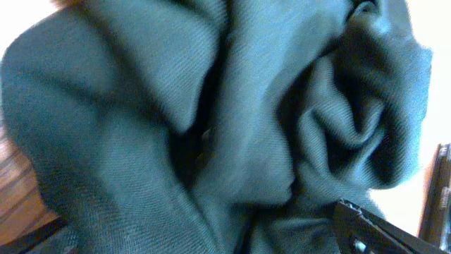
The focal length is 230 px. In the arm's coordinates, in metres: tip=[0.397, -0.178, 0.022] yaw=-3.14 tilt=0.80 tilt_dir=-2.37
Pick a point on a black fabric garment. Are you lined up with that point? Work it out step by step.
Black fabric garment: at (165, 140)
Where the gripper would land if it went straight down: (219, 206)
Gap right in the picture ≈ -0.022 m
Gap up in the picture ≈ 0.029 m
Picture right, in the arm's axes = (cos(yaw), sin(yaw)) = (cos(-3.14), sin(-3.14)) = (-1.000, -0.002)
Picture up, in the arm's axes = (-sin(yaw), cos(yaw)) = (0.002, -1.000)
Move = gap right * picture right + gap up * picture up = -0.022 * (-1.000, -0.002) + 0.029 * (0.002, -1.000) = (0.022, -0.029) m
Target = tip + move = (0.397, -0.178) + (0.022, -0.029) = (0.419, -0.207) m
Length of the move = sqrt(0.022^2 + (-0.029)^2) = 0.036 m
Lined up (within 0.02 m)? 0.036 >= 0.02, so no
